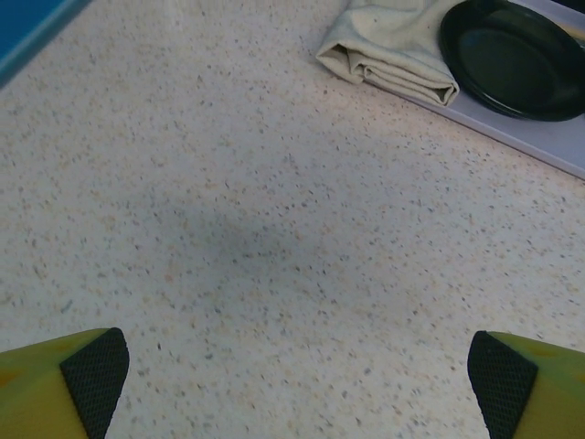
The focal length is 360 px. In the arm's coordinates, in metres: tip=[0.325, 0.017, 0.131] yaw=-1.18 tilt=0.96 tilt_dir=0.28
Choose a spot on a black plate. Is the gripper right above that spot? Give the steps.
Black plate: at (512, 55)
Spot straight below the gripper: (263, 377)
Offset right in the image ≈ 0.221 m
Offset up in the image ≈ 0.282 m
Image right, in the arm's axes = (cos(yaw), sin(yaw)) = (cos(-1.18), sin(-1.18)) = (0.381, -0.925)
Image up, in the arm's axes = (-sin(yaw), cos(yaw)) = (0.925, 0.381)
Move = offset right × image right + offset up × image up = 0.221 × (0.381, -0.925) + 0.282 × (0.925, 0.381) = (0.345, -0.097) m
Target = tip + move = (0.325, 0.017) + (0.345, -0.097) = (0.670, -0.080) m
Distance to move = √(0.345² + (-0.097)²) = 0.358 m
Lined up (within 0.02 m)? 0.358 ≥ 0.02, so no
